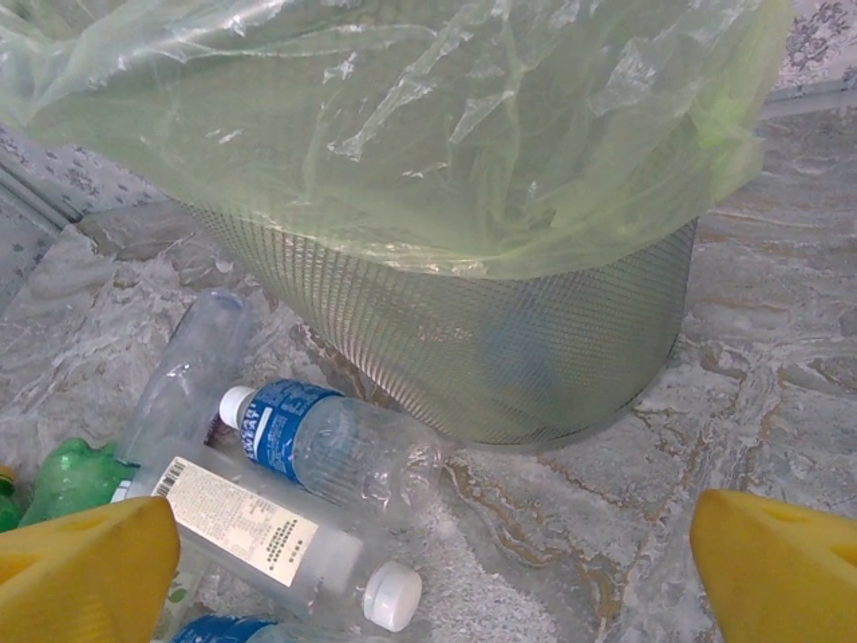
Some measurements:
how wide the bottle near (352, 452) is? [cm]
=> Approximately 5.8 cm.
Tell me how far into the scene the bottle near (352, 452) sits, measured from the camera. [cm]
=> Approximately 29.5 cm.
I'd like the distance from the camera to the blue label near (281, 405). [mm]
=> Approximately 326 mm.
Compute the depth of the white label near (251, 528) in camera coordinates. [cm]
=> Approximately 29.1 cm.
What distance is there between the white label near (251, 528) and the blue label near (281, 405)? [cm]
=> Approximately 7.3 cm.
